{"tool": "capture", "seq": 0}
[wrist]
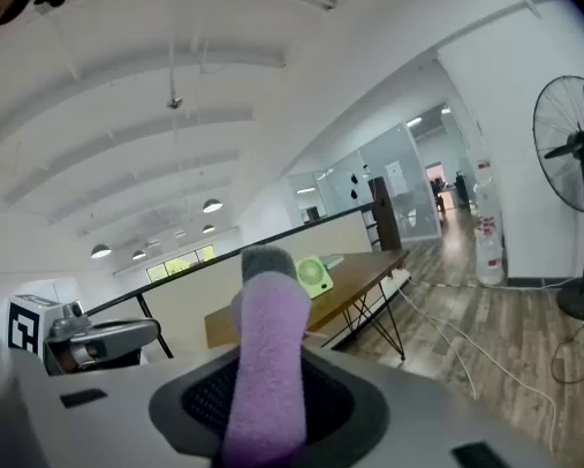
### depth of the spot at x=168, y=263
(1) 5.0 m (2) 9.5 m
1

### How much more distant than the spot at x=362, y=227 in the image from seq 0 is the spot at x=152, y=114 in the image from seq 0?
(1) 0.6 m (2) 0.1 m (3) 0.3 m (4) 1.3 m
1

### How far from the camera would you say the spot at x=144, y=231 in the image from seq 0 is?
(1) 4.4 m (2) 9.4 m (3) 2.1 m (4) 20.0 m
1

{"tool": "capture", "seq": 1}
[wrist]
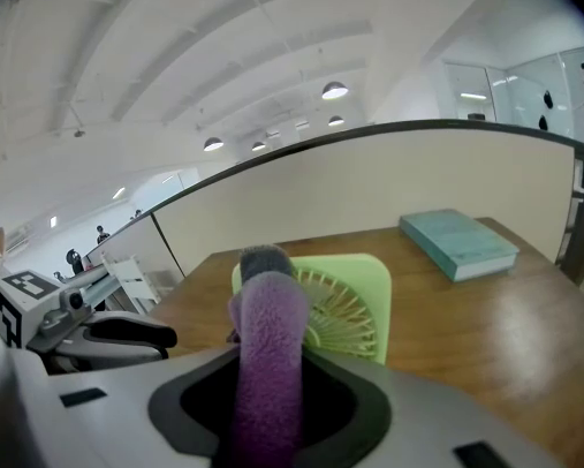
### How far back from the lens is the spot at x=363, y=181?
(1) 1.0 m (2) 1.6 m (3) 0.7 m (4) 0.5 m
4

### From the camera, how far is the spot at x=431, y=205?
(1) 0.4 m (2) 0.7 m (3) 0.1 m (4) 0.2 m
1

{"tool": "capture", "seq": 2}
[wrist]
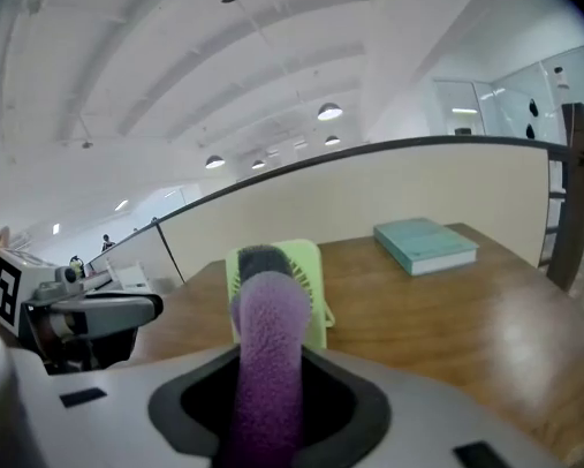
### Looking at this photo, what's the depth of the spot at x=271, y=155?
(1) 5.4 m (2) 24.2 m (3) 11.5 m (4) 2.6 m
1

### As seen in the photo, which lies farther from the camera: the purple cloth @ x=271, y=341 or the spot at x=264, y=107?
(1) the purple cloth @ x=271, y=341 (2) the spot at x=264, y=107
2

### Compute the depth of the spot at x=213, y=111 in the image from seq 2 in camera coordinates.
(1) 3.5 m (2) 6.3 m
1

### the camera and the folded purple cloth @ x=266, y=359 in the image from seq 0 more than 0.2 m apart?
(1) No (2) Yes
1

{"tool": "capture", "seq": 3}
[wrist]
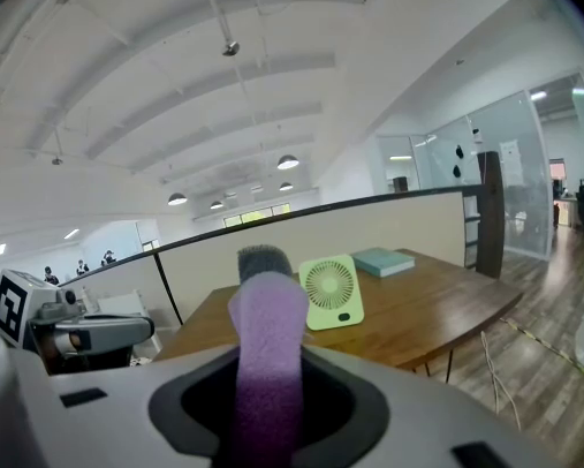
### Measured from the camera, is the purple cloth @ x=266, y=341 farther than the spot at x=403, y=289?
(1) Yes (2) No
2

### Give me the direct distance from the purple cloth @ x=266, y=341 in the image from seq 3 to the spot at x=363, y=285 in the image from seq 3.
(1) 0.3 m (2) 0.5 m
2

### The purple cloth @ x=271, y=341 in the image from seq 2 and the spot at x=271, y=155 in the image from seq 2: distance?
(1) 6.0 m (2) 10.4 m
1

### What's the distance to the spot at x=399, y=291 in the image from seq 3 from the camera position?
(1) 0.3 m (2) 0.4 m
2

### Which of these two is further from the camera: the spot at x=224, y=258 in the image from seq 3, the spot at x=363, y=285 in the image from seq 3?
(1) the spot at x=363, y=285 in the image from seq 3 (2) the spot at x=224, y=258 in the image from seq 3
2

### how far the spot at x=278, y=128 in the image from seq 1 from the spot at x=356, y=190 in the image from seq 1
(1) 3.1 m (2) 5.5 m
2

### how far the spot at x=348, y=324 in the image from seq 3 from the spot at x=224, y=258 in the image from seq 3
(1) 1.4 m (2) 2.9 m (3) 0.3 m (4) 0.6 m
4

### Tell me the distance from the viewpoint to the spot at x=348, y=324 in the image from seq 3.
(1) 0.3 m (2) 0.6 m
1

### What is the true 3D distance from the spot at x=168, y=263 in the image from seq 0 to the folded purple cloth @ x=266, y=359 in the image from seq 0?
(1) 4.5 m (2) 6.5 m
2

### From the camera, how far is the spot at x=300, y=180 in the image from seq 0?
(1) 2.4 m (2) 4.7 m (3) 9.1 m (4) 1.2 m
2

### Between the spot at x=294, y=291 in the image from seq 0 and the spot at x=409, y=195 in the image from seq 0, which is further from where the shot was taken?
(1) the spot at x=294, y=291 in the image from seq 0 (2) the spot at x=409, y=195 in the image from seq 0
2

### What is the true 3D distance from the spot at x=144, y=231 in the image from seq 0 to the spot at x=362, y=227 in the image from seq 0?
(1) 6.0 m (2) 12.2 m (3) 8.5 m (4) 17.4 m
1

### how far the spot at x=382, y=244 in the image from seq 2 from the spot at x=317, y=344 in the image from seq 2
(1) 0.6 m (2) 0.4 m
2

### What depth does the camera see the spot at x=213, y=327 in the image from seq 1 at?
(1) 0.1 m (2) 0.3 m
2

